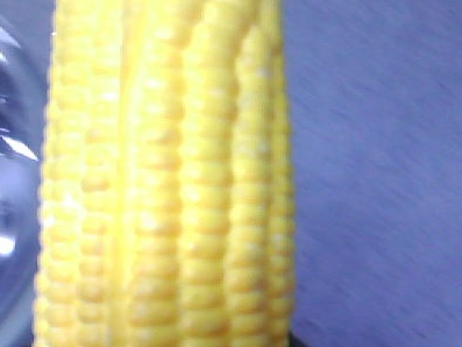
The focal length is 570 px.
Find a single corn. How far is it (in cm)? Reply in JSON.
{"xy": [163, 256], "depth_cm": 8.4}
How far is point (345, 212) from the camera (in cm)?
39.4
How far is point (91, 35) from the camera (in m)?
0.091
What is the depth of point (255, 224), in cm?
9.0
